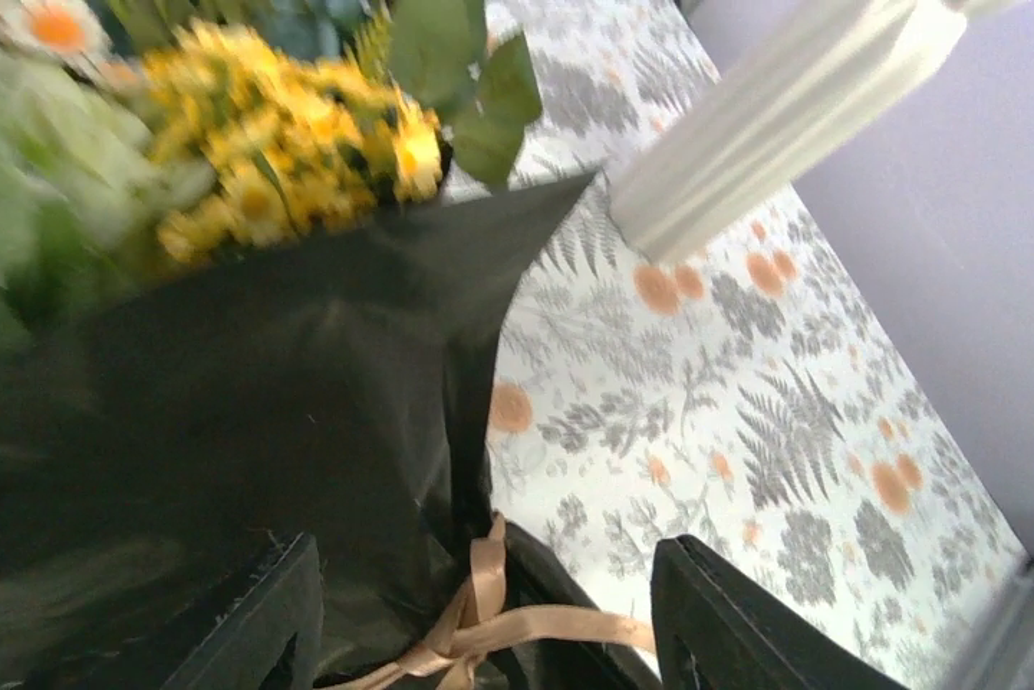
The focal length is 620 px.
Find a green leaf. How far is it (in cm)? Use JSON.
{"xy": [507, 89], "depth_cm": 24.9}
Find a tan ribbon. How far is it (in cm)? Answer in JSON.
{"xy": [477, 628], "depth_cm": 20.3}
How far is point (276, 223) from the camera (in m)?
0.179
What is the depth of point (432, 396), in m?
0.197
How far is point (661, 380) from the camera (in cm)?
41.0
